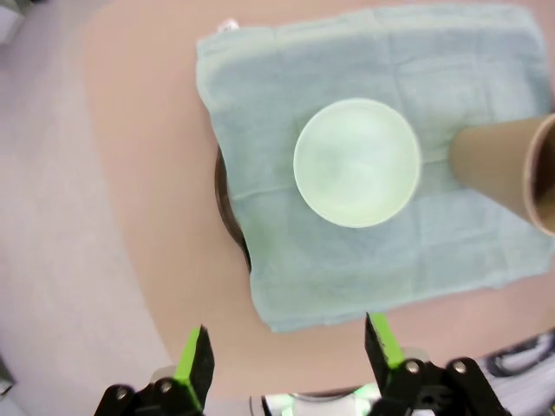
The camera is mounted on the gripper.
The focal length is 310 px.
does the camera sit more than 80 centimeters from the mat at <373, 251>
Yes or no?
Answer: No.
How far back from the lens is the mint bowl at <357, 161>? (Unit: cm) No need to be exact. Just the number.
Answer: 31
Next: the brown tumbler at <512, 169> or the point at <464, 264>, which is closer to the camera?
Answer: brown tumbler at <512, 169>
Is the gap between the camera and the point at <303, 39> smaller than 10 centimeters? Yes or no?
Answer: No.
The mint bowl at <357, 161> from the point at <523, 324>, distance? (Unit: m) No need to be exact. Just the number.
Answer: 0.40
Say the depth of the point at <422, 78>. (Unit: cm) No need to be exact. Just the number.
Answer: 29
